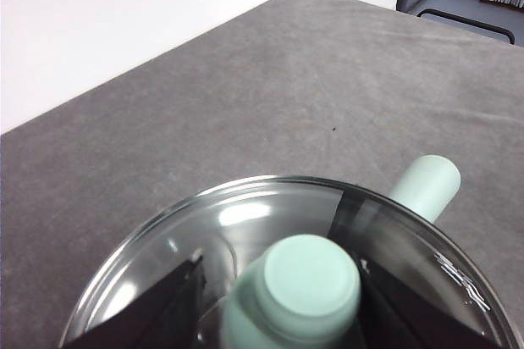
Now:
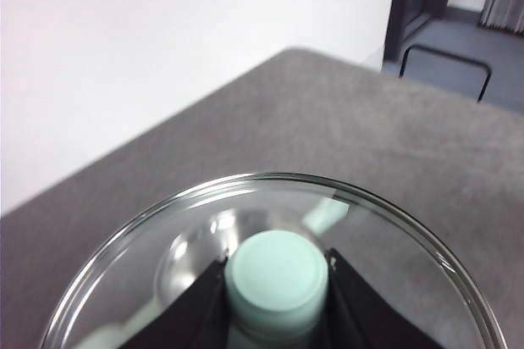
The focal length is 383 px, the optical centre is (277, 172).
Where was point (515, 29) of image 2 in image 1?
[520, 4]
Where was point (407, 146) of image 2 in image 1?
[473, 109]
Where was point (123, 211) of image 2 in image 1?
[58, 198]
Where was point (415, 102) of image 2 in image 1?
[469, 53]
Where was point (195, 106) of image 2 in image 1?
[175, 53]
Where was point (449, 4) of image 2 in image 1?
out of view
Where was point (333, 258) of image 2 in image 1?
on the gripper
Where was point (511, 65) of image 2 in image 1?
[518, 41]
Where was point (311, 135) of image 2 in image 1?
[337, 93]
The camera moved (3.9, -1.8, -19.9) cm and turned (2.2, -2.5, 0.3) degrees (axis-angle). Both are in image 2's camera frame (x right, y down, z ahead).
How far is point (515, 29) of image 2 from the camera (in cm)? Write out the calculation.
In image 1: (520, 4)
Lens distortion: small
Corrected for the turn = (520, 4) rotated by (-2.2, 2.5, -0.3) degrees = (539, 15)
Disparity in x = 539 − 515 = 24 px
Pixels from centre = 539 − 277 = 262 px
Depth = (focal length × move right − pixels from centre × move ahead) / disparity = (383 × 3.9 − 262 × (-19.9)) / 24 = (1493.7 − (-5213.8)) / 24 = 6707.5 / 24 = 279.5 cm
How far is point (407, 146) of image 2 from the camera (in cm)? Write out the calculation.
In image 1: (473, 109)
Lens distortion: small
Corrected for the turn = (473, 109) rotated by (-2.2, 2.5, -0.3) degrees = (493, 122)
Disparity in x = 493 − 407 = 86 px
Pixels from centre = 493 − 277 = 216 px
Depth = (focal length × move right − pixels from centre × move ahead) / disparity = (383 × 3.9 − 216 × (-19.9)) / 86 = (1493.7 − (-4298.4)) / 86 = 5792.1 / 86 = 67.4 cm
